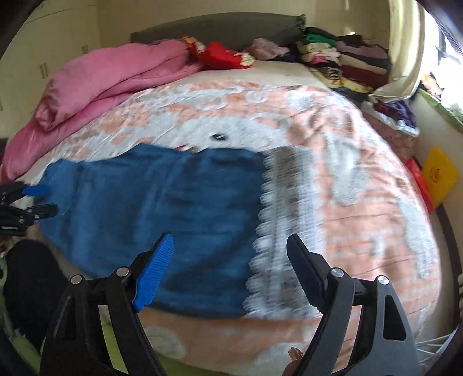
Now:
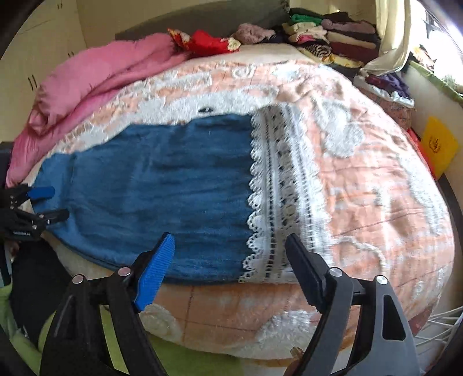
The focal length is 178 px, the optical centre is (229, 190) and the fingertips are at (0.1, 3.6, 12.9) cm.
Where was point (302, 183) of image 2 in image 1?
[307, 233]
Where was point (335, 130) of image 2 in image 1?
[343, 174]
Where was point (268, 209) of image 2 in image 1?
[271, 253]
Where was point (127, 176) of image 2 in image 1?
[137, 204]
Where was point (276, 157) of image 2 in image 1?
[285, 204]
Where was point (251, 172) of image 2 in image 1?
[259, 217]
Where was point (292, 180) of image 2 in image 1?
[299, 228]
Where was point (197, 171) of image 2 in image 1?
[208, 210]
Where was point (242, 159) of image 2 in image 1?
[252, 202]
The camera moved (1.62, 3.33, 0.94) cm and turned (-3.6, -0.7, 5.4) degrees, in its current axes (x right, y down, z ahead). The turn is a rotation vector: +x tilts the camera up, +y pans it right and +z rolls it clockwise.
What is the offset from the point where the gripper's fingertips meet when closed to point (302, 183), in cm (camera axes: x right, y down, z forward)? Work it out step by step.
In image 1: (307, 233)
Lens distortion: too large to triangulate
Estimated depth: about 15.2 cm
Right of the camera: about 6.6 cm
Down from the camera: about -0.6 cm
Offset = (right, down, depth) - fingertips = (6.6, -0.6, 15.2) - (0.1, 3.6, 12.9) = (6.5, -4.2, 2.3) cm
Between the fingers? no
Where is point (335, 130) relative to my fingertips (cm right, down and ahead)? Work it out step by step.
In image 1: (343, 174)
Lens distortion: too large to triangulate
Estimated depth: about 22.2 cm
Right of the camera: about 15.9 cm
Down from the camera: about -8.9 cm
Offset = (right, down, depth) - fingertips = (15.9, -8.9, 22.2) - (0.1, 3.6, 12.9) = (15.8, -12.5, 9.3) cm
Between the fingers? no
